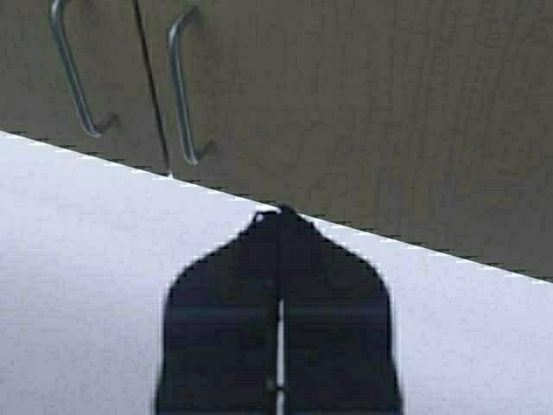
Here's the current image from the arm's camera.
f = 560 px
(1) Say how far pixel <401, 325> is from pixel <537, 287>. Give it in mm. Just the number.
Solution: 189
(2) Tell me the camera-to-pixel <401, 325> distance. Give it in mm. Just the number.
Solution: 651
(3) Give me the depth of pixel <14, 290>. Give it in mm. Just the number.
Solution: 661
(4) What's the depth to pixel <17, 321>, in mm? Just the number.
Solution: 633
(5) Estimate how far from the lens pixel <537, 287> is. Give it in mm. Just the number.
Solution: 696
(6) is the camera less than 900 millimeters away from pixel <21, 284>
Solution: Yes.
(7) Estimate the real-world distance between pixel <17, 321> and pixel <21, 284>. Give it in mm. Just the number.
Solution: 53
